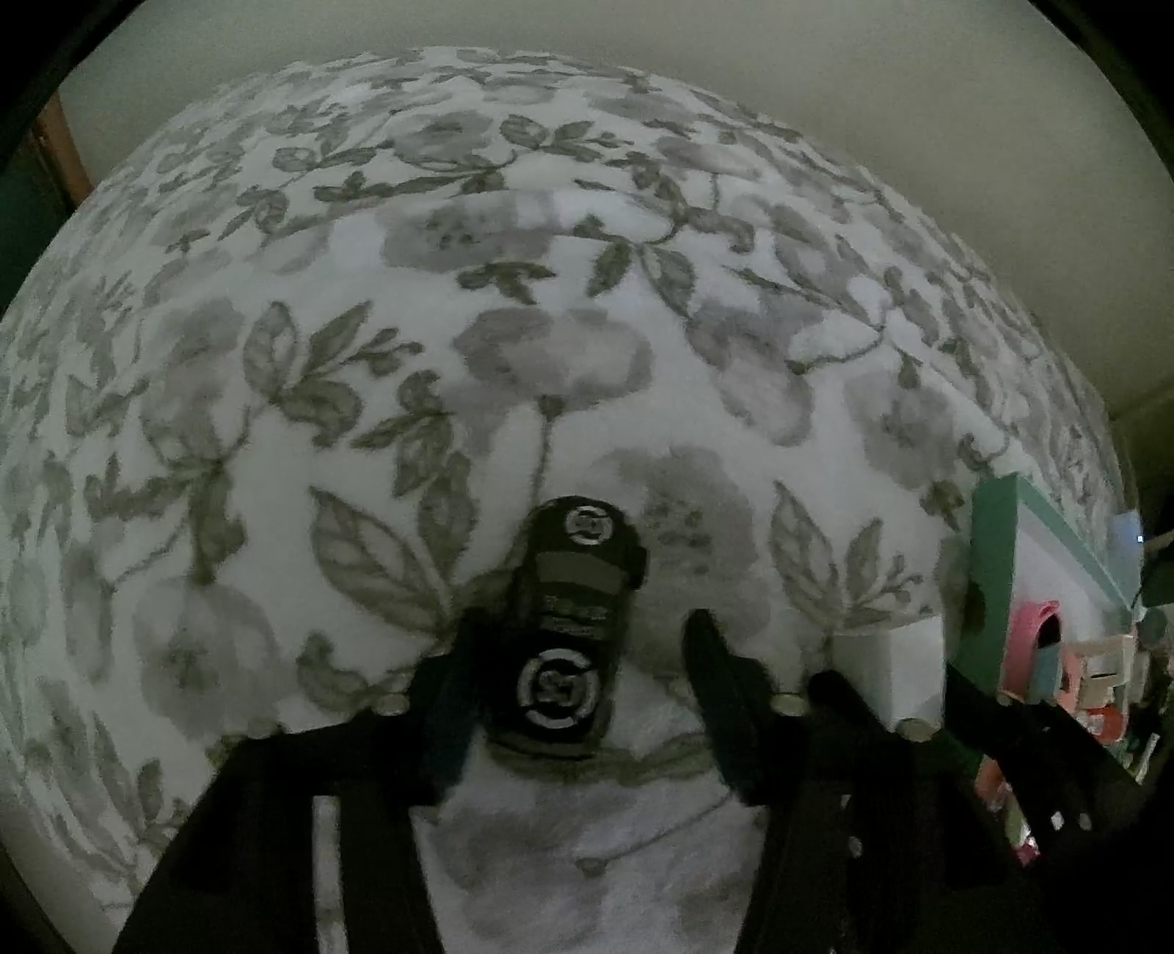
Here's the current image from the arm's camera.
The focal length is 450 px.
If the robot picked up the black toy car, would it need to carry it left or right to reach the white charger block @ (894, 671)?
right
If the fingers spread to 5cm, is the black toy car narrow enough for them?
yes
